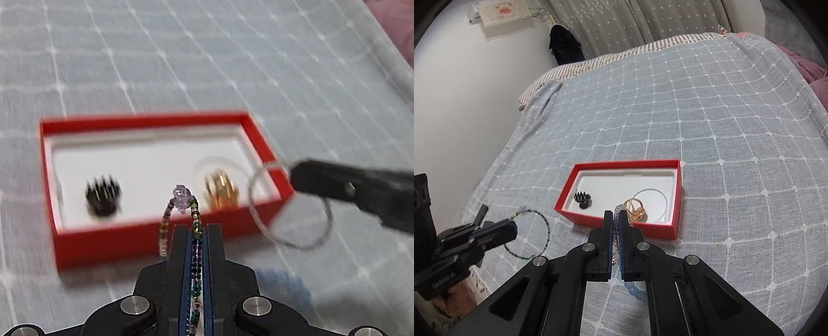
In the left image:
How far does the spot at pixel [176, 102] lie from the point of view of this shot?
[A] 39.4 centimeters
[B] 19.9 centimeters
A
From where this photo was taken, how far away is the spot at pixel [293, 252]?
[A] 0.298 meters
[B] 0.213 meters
A
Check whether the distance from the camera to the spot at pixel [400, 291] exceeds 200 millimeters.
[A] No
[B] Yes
B
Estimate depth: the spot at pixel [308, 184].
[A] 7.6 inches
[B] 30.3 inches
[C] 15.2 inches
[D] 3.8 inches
A
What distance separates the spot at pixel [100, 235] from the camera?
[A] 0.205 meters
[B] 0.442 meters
A
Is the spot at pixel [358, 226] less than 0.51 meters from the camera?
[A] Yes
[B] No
A
